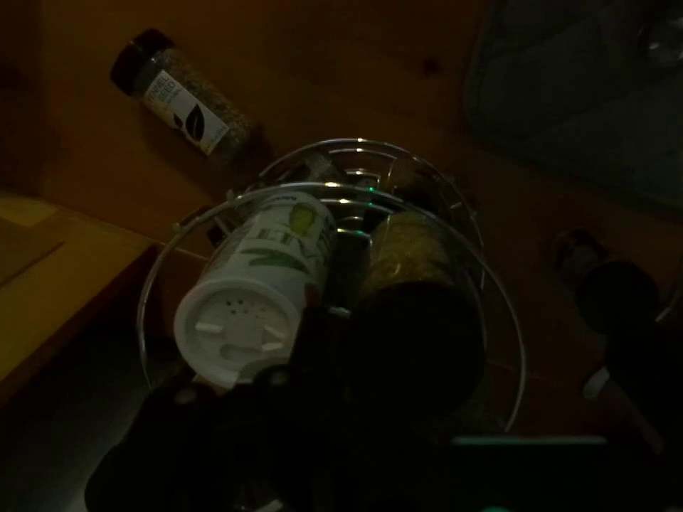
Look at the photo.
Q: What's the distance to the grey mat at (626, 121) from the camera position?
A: 13.3 in.
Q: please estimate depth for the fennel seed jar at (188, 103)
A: 13.1 in.
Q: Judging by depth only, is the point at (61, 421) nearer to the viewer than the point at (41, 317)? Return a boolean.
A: False
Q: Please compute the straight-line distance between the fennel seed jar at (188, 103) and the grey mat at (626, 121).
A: 11.2 in.
